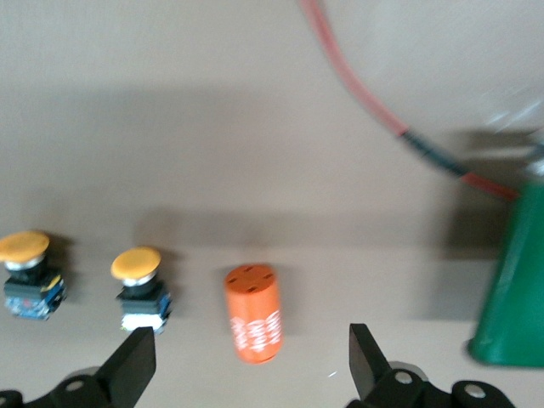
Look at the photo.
Find the depth of the point at [528, 360]. [inches]
=> Maybe 9.7 inches.
Say whether the orange cylinder at pixel [254, 312] sits closer to the lens than the point at [183, 82] does. (yes/no)
=> no
Given the point at [161, 349] and the point at [404, 234], return the one closer to the camera.
=> The point at [404, 234] is in front.
